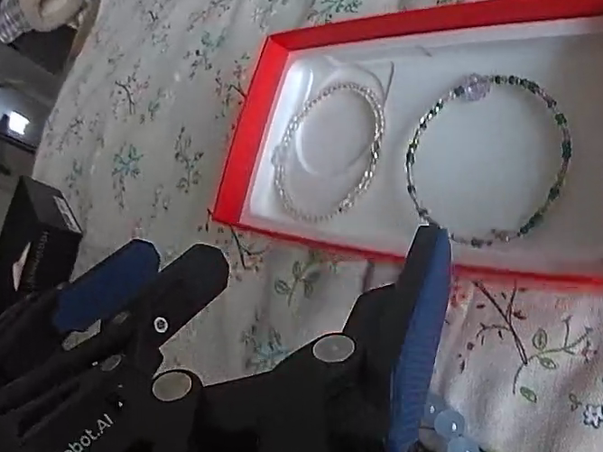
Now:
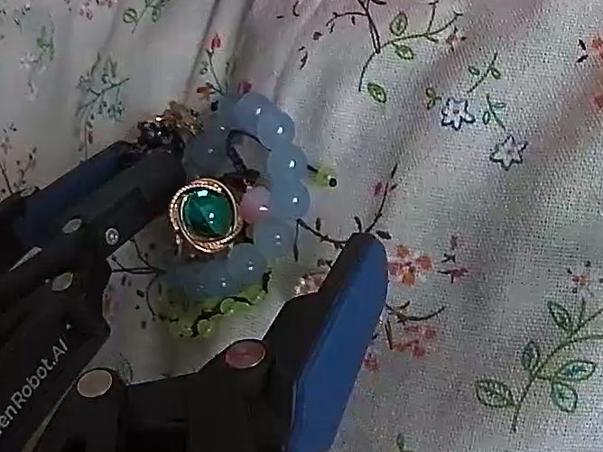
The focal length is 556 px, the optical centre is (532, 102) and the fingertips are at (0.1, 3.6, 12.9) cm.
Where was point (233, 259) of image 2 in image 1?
out of view
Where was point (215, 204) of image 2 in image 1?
out of view
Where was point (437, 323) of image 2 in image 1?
out of view
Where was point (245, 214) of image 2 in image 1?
out of view
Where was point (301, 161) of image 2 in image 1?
[474, 448]
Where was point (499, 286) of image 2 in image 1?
out of view
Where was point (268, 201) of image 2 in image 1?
out of view
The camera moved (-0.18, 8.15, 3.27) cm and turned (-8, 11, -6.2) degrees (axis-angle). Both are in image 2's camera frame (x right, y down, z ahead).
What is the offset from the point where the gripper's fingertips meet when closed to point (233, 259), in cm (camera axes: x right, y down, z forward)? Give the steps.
Same point in image 1: out of view, so can't triangulate
Estimated depth ≈ 13.7 cm
Right of the camera ≈ -8.5 cm
Down from the camera ≈ 4.4 cm
Offset = (right, down, depth) − fingertips = (-8.5, 4.4, 13.7) − (0.1, 3.6, 12.9) = (-8.6, 0.8, 0.8) cm
Would the fingertips close on that exact spot? no
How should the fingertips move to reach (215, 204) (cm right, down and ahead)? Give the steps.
Same point in image 1: out of view, so can't triangulate
Estimated depth ≈ 14.2 cm
Right of the camera ≈ -9.3 cm
Down from the camera ≈ 3.0 cm
Offset = (right, down, depth) − fingertips = (-9.3, 3.0, 14.2) − (0.1, 3.6, 12.9) = (-9.4, -0.6, 1.3) cm
Would the fingertips close on that exact spot? no
